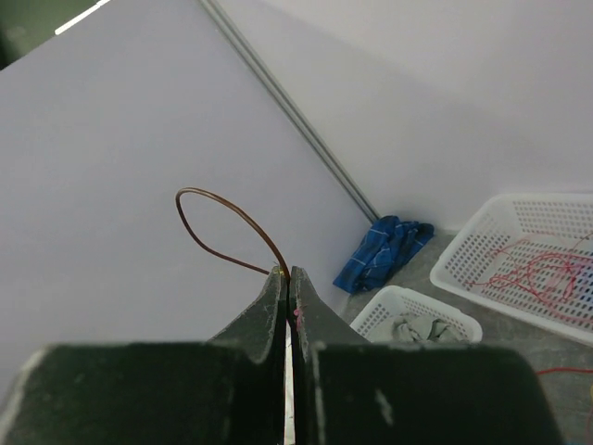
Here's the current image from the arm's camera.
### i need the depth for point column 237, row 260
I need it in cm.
93 centimetres.

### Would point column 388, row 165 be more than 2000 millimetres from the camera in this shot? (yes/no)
No.

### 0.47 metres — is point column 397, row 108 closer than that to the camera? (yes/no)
No.

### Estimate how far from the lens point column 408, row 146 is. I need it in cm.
86 centimetres.

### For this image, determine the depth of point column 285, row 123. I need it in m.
1.00 metres.

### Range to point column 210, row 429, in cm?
3 centimetres.

